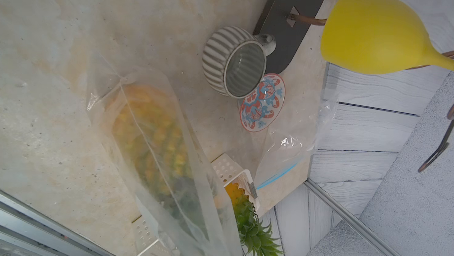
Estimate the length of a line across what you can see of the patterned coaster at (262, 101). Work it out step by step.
True span ≈ 12.3 cm
Edge pixels: (243, 127), (283, 82)
Apparent span = √((283 − 243)² + (127 − 82)²) = 60 px
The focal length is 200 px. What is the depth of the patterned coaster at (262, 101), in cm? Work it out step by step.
Depth = focal length × true span ÷ apparent span = 200 × 12.3 ÷ 60 = 41.0 cm
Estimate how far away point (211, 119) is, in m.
0.441
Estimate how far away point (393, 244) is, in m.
0.750
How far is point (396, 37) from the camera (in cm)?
21.1
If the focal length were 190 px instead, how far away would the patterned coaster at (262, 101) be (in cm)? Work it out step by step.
Depth = focal length × true span ÷ apparent span = 190 × 12.3 ÷ 60 = 39.0 cm
